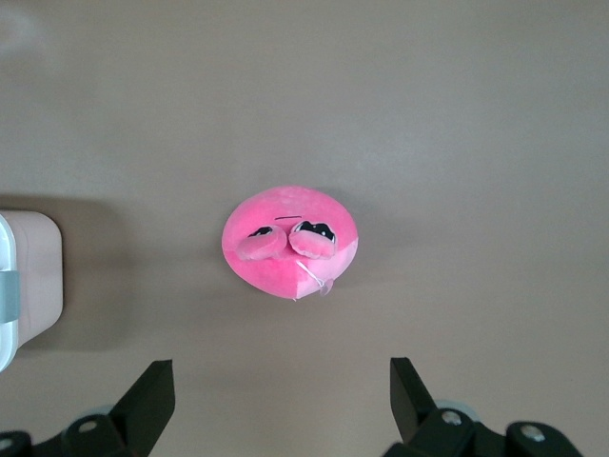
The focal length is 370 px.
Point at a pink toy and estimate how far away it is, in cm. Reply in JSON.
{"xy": [290, 237], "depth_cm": 42.6}
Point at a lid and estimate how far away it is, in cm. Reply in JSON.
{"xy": [9, 275], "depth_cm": 45.9}
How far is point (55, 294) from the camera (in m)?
0.574
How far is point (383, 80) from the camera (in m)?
0.560
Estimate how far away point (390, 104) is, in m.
0.563
